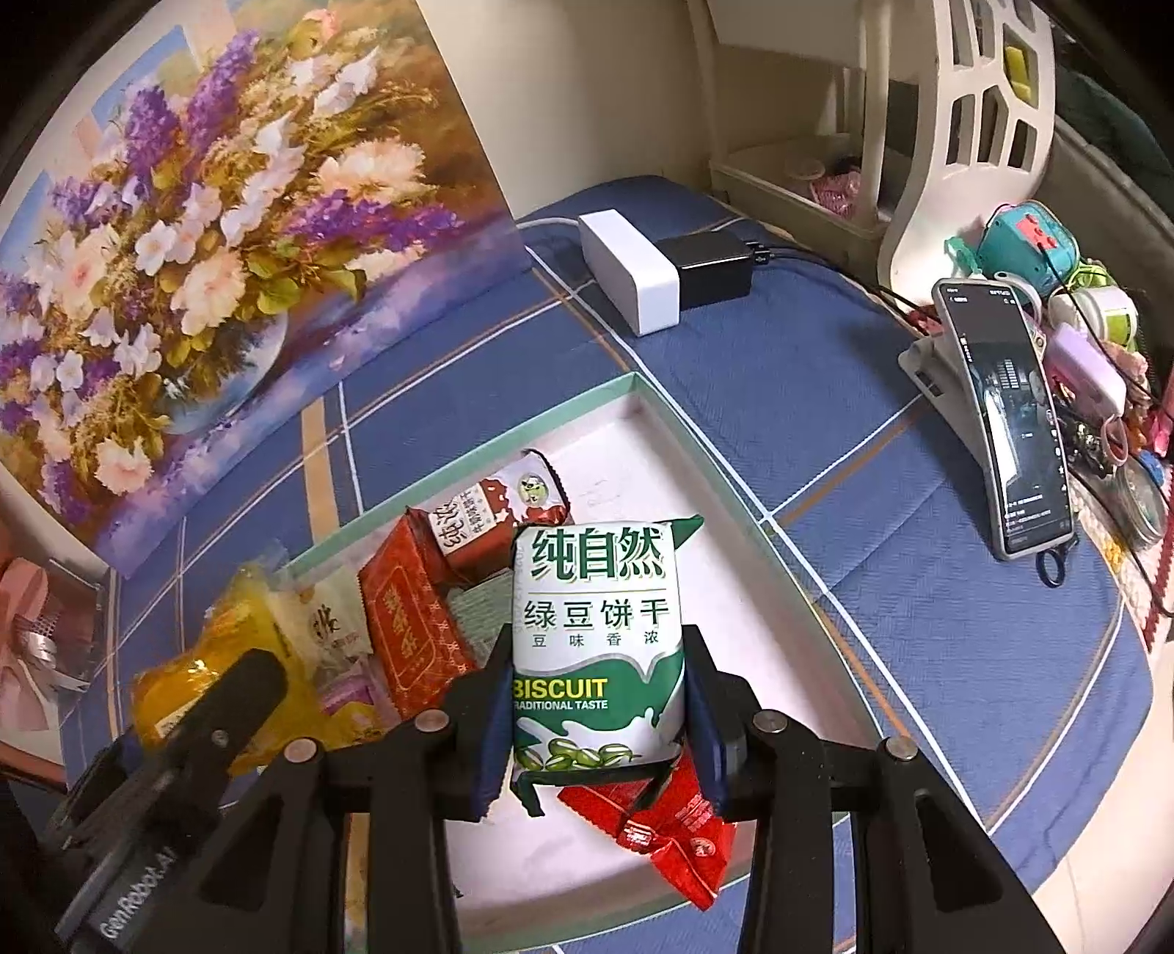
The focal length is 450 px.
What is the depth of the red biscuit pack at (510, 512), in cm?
22.4
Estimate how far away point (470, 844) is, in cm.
17.1
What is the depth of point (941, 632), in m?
0.171
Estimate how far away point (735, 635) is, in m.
0.194
